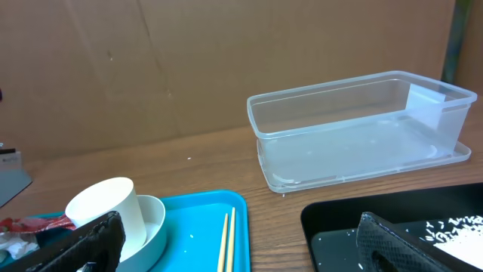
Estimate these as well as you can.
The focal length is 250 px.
the cup sideways correction:
0.156 meters left
fingers to the cup forward along the approach axis:
0.161 meters
